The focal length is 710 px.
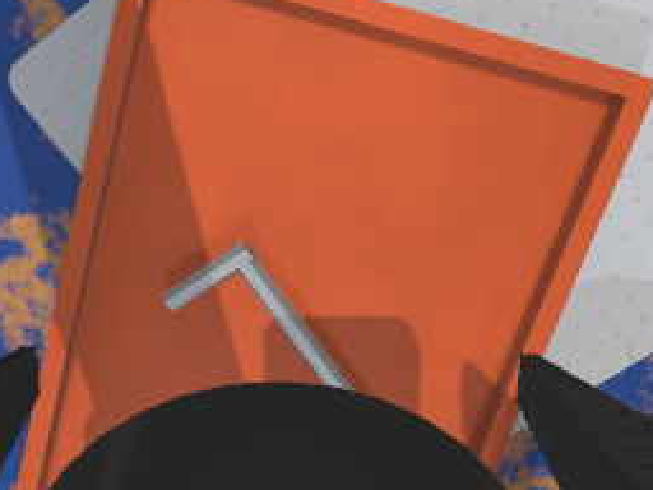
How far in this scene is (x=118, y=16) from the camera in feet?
0.64

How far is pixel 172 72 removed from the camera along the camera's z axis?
0.692 feet

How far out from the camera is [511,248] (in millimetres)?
235

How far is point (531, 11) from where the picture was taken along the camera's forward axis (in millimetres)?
212

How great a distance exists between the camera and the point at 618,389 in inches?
10.16

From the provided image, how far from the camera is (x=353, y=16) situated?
0.20 meters
